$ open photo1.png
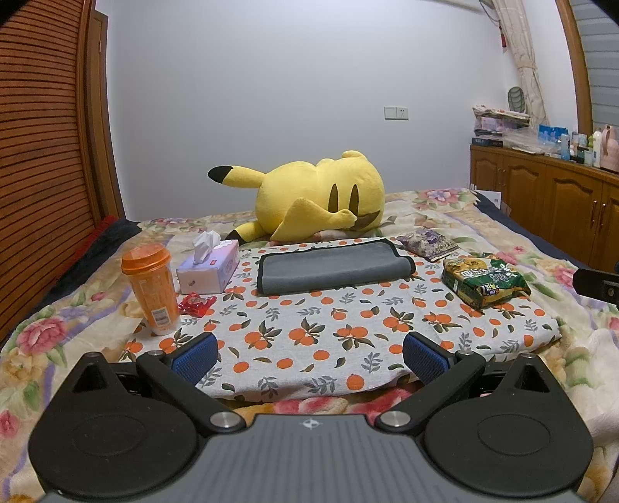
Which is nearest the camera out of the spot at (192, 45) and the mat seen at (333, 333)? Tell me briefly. The mat seen at (333, 333), by the look of it.
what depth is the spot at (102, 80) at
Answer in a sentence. It's 128 centimetres away.
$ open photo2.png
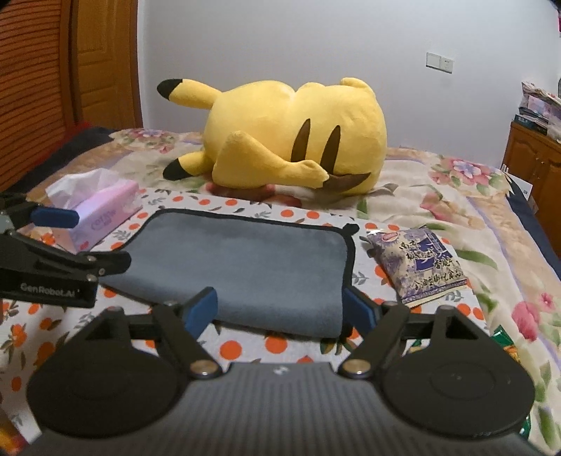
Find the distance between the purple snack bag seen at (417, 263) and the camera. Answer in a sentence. Its depth is about 29 centimetres.
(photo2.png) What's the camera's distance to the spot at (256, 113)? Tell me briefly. Depth: 46 centimetres.
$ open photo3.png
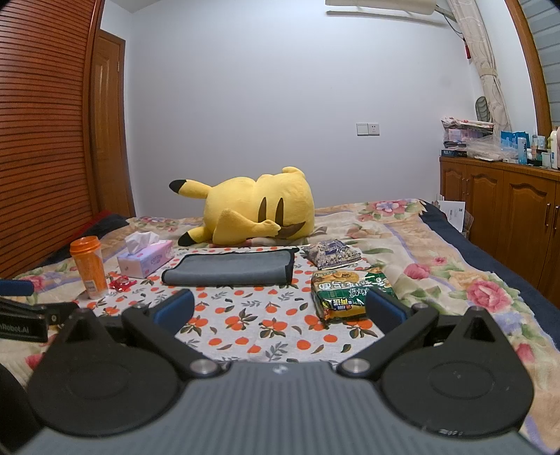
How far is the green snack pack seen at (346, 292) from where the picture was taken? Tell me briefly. 42 centimetres or so.
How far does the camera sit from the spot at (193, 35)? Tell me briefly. Approximately 164 centimetres.
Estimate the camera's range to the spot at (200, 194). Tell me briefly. Roughly 90 centimetres from the viewpoint.
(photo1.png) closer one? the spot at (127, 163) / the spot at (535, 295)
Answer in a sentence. That would be the spot at (535, 295).
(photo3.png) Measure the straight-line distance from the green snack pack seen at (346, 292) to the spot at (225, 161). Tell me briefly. Roughly 172 centimetres.
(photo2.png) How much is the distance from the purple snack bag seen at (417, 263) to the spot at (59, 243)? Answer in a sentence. I get 53 centimetres.
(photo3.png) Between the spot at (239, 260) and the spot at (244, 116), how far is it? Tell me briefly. Approximately 149 centimetres.
